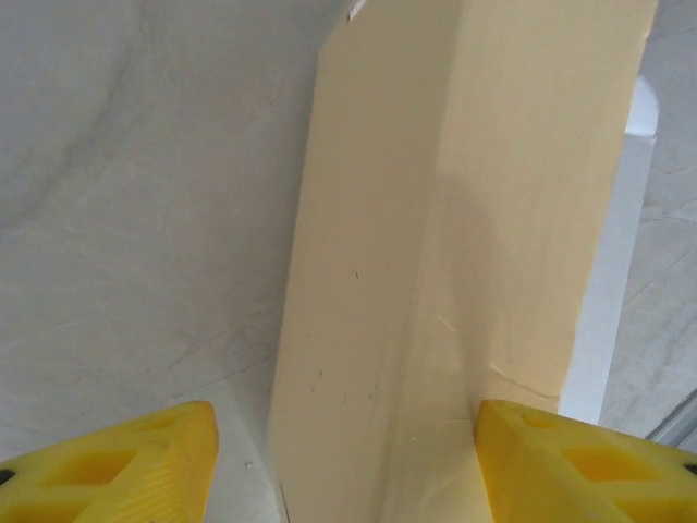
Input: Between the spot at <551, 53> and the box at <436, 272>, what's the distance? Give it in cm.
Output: 5 centimetres
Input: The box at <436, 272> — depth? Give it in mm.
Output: 90 millimetres
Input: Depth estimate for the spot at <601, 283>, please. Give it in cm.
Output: 29 centimetres
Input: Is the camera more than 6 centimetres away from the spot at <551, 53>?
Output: yes
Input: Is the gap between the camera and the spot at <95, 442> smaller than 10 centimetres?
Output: yes
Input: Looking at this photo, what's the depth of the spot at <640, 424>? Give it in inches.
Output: 12 inches
